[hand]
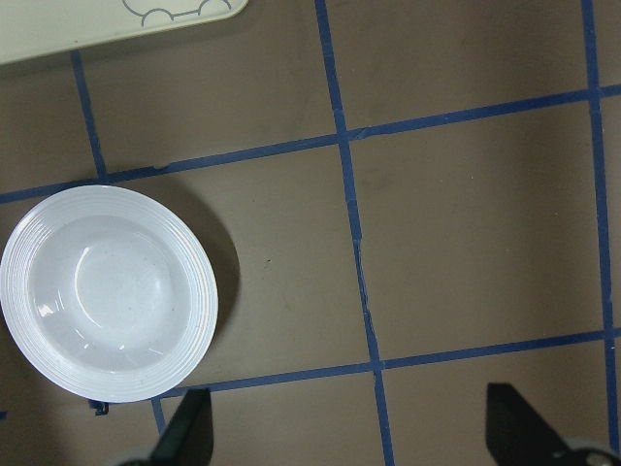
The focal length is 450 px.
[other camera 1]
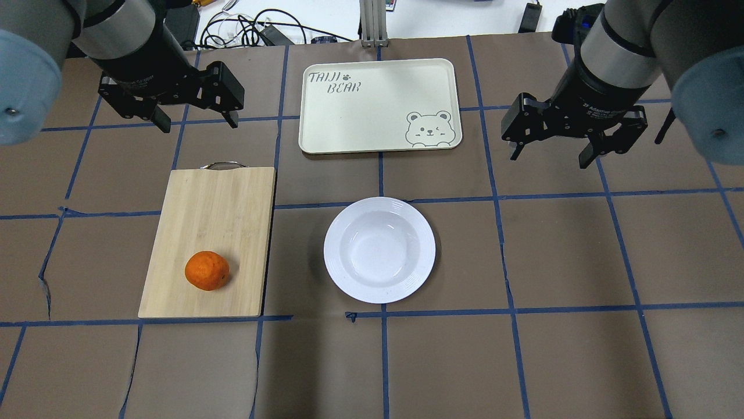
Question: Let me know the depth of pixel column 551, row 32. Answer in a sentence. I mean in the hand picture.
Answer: The camera sees pixel column 551, row 32 at a depth of 414 millimeters.

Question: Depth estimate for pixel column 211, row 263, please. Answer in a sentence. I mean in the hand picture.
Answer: The camera depth at pixel column 211, row 263 is 466 millimeters.

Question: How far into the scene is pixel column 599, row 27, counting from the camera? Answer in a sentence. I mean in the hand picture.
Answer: The estimated depth of pixel column 599, row 27 from the camera is 411 millimeters.

